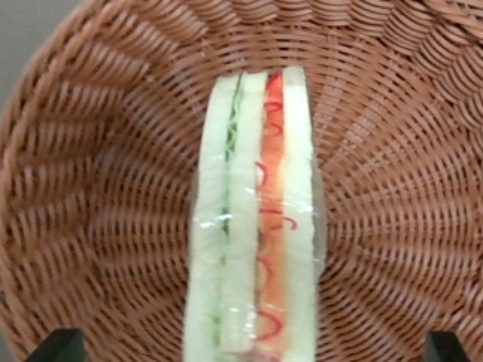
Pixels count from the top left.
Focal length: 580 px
Question: Where is the sandwich at <254, 245> left-right relative to the gripper fingers, and how far?
Answer: left 0.7 centimetres

Question: For the sandwich at <254, 245>, give the up-or-down offset from the gripper's boresight in the wrist image.
Answer: up 0.5 centimetres

Question: Looking down the gripper's axis, how far ahead of the tips is the basket at <447, 133>?
[1] 15.7 centimetres
[2] 10.8 centimetres
Answer: [1]

